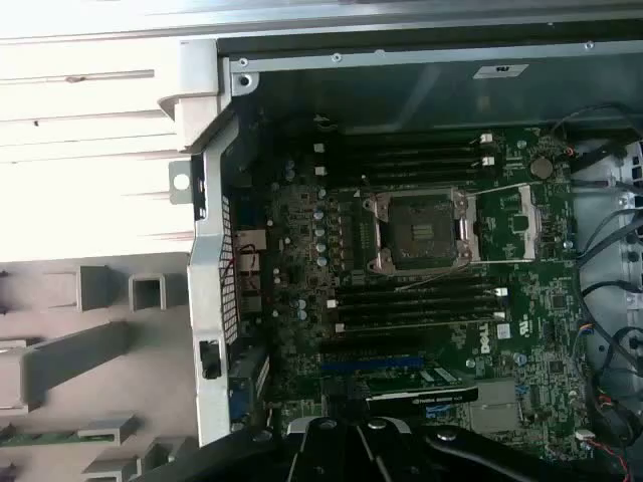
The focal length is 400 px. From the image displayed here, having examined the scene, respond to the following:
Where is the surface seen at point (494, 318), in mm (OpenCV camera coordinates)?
(151, 64, 346)

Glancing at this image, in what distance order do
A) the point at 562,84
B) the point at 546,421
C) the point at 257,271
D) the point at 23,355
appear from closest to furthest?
the point at 23,355, the point at 562,84, the point at 257,271, the point at 546,421

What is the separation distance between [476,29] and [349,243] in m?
0.186

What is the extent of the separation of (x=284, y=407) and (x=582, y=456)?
0.883 feet

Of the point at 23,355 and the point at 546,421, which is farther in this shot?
the point at 546,421

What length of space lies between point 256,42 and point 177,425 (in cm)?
32.4

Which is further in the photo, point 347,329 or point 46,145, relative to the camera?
point 46,145

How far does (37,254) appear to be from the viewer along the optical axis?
1.194ft

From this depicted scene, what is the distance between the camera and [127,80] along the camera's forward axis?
0.371 m

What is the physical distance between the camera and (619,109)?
0.319m

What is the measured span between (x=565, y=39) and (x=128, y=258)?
0.366m

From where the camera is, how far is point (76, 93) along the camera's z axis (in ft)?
1.213

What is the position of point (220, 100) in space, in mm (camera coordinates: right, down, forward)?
(-53, -77, 209)

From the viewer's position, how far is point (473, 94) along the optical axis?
27.6 centimetres

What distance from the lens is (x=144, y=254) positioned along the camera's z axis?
363mm

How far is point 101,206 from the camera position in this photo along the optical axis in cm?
36.5

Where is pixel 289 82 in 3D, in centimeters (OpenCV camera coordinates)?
(-1.8, -9.5, 23.0)

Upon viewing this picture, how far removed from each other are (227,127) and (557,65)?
0.195 m

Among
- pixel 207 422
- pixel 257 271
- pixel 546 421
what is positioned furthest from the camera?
pixel 546 421

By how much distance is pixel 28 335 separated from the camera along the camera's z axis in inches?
14.08

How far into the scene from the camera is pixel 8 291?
0.359 metres

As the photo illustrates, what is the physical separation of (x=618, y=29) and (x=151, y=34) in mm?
370

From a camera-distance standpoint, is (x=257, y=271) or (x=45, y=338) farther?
(x=45, y=338)
